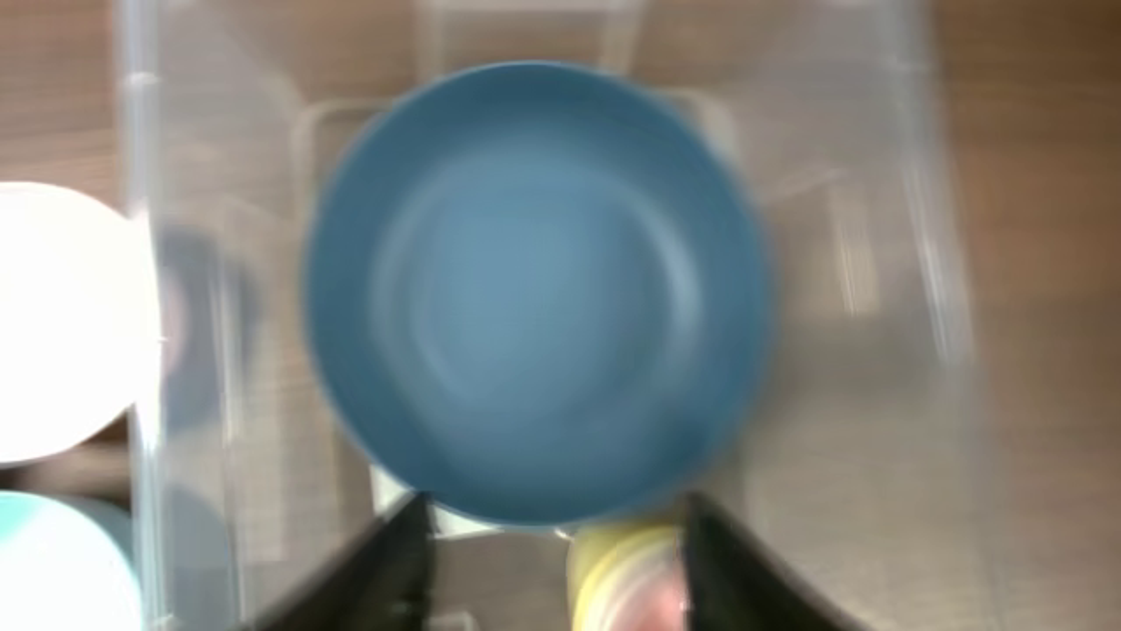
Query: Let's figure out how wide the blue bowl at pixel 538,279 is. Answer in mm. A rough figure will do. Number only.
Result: 202
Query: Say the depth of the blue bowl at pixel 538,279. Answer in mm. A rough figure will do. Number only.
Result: 292
